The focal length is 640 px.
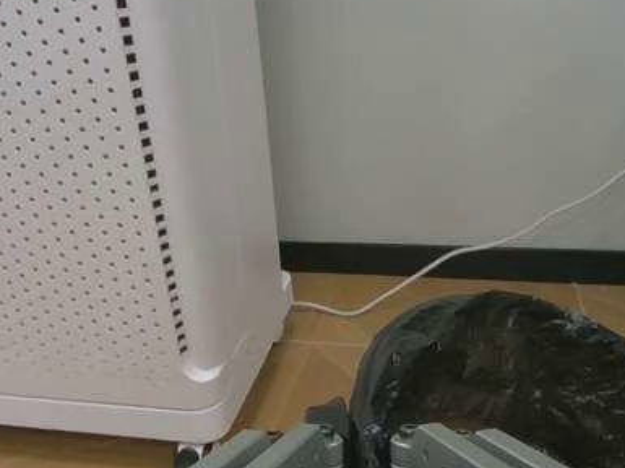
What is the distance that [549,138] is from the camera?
982mm

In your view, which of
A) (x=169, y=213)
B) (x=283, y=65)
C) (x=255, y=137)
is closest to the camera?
(x=169, y=213)

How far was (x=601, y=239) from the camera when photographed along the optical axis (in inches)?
40.20

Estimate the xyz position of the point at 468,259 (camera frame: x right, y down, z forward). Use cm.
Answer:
(26.6, 4.4, 108.2)

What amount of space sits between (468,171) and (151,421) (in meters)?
0.634

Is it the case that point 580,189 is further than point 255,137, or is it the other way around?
point 580,189

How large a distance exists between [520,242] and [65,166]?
2.458ft

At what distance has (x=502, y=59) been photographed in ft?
3.137

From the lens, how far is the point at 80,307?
62.6 cm

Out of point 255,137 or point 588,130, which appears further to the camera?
point 588,130

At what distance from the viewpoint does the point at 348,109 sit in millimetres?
1042

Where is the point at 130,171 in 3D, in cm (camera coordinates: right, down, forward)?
(-15.6, -5.3, 55.8)

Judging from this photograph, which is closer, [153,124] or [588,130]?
[153,124]

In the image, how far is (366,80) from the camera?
1.017m

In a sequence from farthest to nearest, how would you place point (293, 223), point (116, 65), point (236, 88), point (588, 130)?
point (293, 223) → point (588, 130) → point (236, 88) → point (116, 65)

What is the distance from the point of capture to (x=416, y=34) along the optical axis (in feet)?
3.193

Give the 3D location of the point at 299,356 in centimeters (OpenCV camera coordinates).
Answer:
(-1.8, 17.8, 91.3)

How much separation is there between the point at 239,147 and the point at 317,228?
45.2cm

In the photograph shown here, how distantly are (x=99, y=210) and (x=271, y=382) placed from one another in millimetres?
382

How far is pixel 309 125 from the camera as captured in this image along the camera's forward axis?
1.069 m

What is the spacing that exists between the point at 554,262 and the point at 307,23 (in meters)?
0.553

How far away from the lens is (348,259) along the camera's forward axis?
1.138 m

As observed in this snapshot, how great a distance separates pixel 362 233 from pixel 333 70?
0.279 meters
